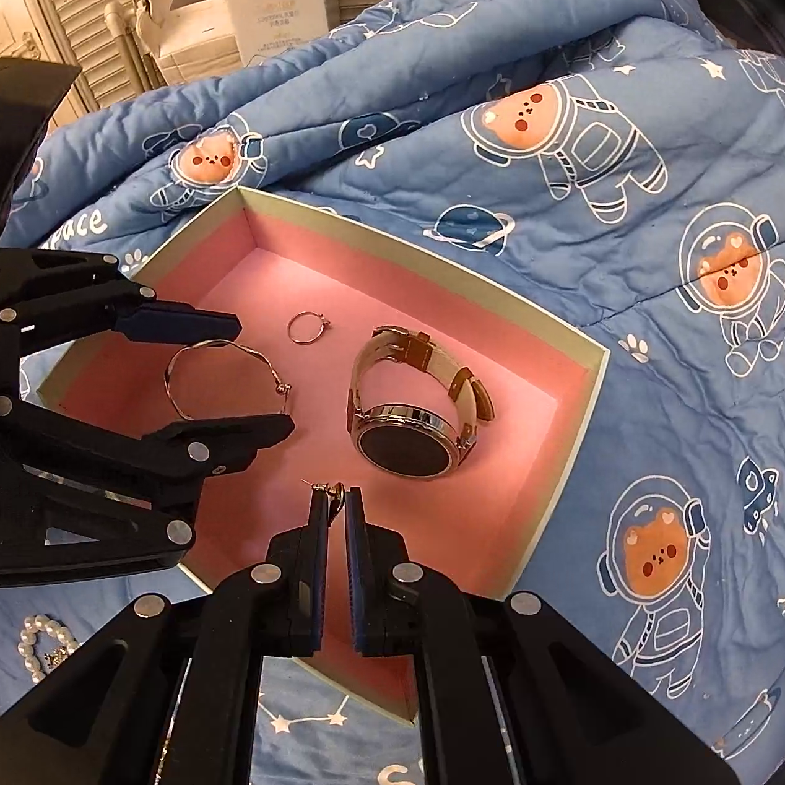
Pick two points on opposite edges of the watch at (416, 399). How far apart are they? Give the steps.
Actual span ≈ 5.8 cm
Edge pixels: (373, 464), (448, 352)
Span in pixels = sqrt((448 - 373)^2 + (464 - 352)^2) = 135 px
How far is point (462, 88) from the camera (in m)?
0.17
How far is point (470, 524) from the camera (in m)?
0.15
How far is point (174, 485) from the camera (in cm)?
9.9
